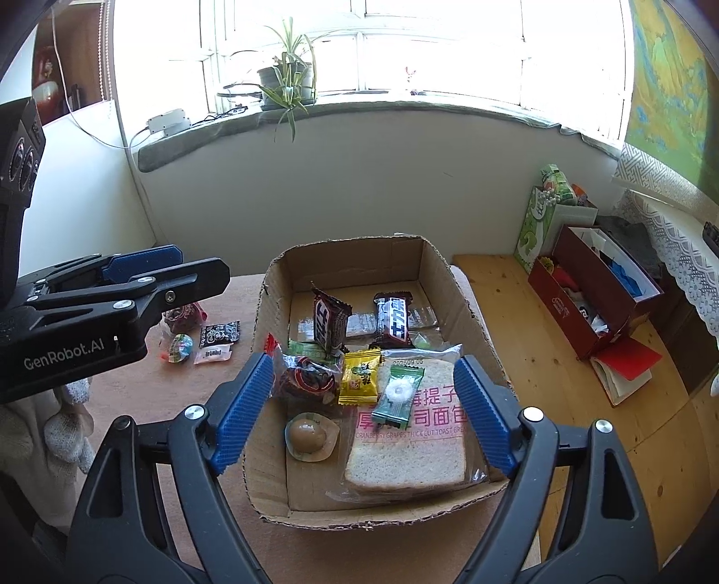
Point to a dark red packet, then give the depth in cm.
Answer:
[306,380], 19.8 cm

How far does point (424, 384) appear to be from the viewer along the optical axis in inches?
7.22

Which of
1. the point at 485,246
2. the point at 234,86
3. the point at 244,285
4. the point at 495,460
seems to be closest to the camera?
the point at 495,460

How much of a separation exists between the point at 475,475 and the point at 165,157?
89.1 centimetres

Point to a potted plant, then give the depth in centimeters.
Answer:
(288,77), 39.7 centimeters

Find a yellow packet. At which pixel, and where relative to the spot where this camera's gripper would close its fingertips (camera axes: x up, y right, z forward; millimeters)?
[360, 378], offset (-30, -2, 58)

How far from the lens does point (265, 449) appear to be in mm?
157

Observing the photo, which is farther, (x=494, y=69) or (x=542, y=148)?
(x=494, y=69)

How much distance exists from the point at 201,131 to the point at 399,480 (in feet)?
2.559

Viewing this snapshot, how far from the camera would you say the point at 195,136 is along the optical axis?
0.547m

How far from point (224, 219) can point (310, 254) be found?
544mm

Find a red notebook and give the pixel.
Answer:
(629, 369)

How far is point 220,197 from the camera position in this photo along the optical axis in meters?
0.662

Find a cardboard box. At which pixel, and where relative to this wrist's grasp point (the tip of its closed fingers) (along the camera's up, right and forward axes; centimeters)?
(270, 288), offset (3.2, -9.0, 13.2)

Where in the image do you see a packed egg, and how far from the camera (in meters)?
[310, 436], 0.180 meters

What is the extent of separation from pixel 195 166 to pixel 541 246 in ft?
3.174

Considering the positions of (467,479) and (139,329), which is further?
(467,479)

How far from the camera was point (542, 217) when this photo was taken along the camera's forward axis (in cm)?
62.7

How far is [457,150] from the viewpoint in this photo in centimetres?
60.3

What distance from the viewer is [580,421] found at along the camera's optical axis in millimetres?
375

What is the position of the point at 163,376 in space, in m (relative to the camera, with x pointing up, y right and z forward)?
(-0.104, -0.222, 0.240)

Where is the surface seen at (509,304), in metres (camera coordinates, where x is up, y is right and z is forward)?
(-0.054, 0.385, 0.643)

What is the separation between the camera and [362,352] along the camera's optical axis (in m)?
0.213
